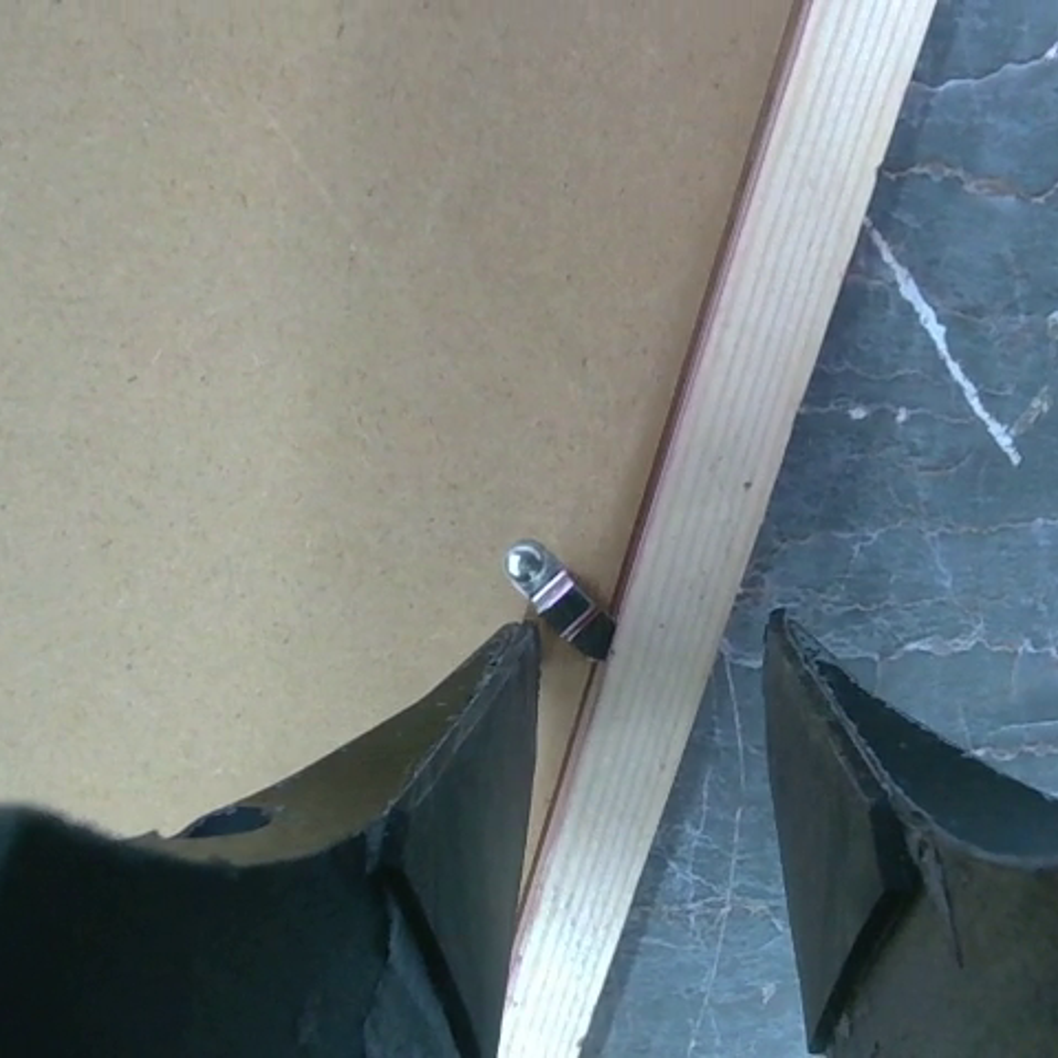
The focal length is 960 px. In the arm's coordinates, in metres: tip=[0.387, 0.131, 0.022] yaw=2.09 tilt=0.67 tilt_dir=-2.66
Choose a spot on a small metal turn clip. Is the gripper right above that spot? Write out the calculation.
Small metal turn clip: at (571, 611)
Going straight down, the gripper lands at: (649, 613)
Error right in the image ≈ -0.013 m
Error up in the image ≈ 0.001 m
Image right, in the arm's axes = (cos(yaw), sin(yaw)) = (cos(2.09), sin(2.09)) = (-0.496, 0.868)
Image up, in the arm's axes = (-sin(yaw), cos(yaw)) = (-0.868, -0.496)
Move = error right · image right + error up · image up = -0.013 · (-0.496, 0.868) + 0.001 · (-0.868, -0.496) = (0.006, -0.012) m
New position = tip + move = (0.387, 0.131) + (0.006, -0.012) = (0.393, 0.119) m
Distance to move = √(0.006² + (-0.012)²) = 0.013 m
Lined up (within 0.02 m)? 0.013 < 0.02, so yes
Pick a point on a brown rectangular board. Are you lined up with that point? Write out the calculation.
Brown rectangular board: at (849, 54)
Going straight down, the gripper lands at: (649, 613)
Error right in the image ≈ 0.029 m
Error up in the image ≈ 0.087 m
Image right, in the arm's axes = (cos(yaw), sin(yaw)) = (cos(2.09), sin(2.09)) = (-0.496, 0.868)
Image up, in the arm's axes = (-sin(yaw), cos(yaw)) = (-0.868, -0.496)
Move = error right · image right + error up · image up = 0.029 · (-0.496, 0.868) + 0.087 · (-0.868, -0.496) = (-0.090, -0.018) m
New position = tip + move = (0.387, 0.131) + (-0.090, -0.018) = (0.297, 0.113) m
Distance to move = √((-0.090)² + (-0.018)²) = 0.092 m
Lined up (within 0.02 m)? 0.092 ≥ 0.02, so no
